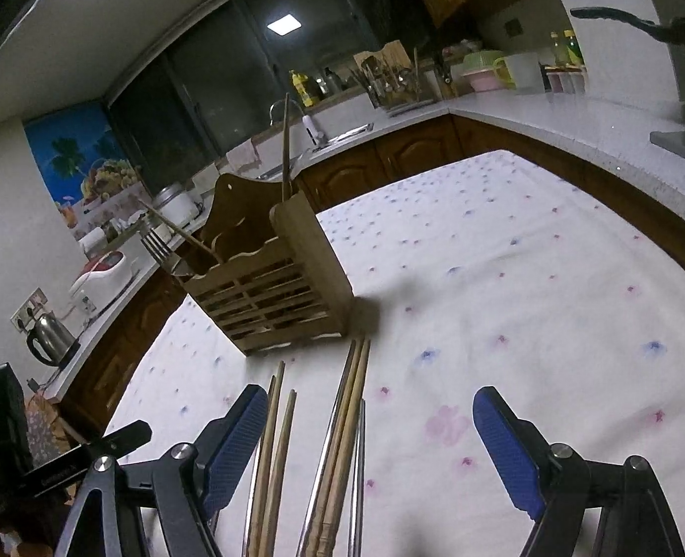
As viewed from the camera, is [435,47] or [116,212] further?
[116,212]

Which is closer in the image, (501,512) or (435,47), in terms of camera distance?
(501,512)

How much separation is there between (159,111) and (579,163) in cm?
259.2

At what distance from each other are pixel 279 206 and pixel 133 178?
247.8cm

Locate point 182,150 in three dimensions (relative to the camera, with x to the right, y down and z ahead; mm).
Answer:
(-1244, -1001, 1985)

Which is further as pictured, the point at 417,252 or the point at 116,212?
the point at 116,212

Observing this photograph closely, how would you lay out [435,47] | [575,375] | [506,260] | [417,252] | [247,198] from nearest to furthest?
[575,375], [506,260], [247,198], [417,252], [435,47]

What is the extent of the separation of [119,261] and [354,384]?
4.472 feet

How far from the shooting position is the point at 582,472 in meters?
0.048

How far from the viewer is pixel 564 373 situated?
0.152 m

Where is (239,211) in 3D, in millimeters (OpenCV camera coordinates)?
(-109, -71, 306)

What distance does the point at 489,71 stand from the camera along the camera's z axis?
112.4 cm

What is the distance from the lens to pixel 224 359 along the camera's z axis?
14.19 inches

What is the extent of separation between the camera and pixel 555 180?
0.334 meters

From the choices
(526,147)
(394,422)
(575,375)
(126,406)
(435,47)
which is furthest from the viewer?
(435,47)

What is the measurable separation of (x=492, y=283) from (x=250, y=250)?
0.760 feet

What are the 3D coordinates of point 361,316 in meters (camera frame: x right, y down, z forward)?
(0.019, 0.038, 0.304)

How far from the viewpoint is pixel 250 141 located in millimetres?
1752

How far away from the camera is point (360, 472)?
16.9 cm

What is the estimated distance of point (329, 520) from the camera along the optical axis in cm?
14.6

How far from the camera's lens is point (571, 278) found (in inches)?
8.09

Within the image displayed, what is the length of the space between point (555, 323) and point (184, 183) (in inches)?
90.50

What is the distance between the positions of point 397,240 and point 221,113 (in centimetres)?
206.1
